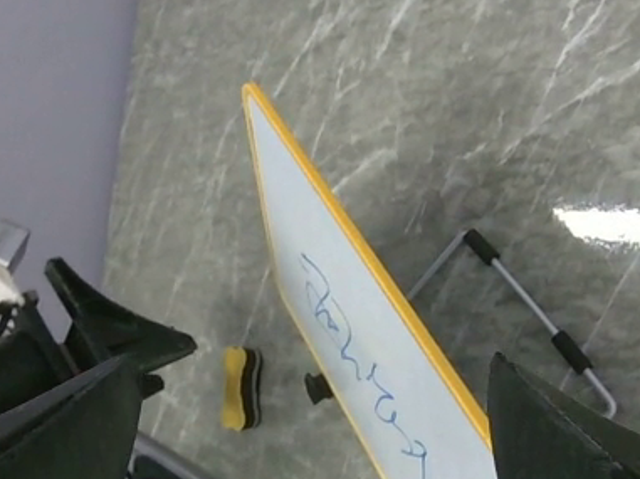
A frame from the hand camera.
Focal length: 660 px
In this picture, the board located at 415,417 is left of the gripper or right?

right

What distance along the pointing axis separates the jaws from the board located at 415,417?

roughly 79 mm

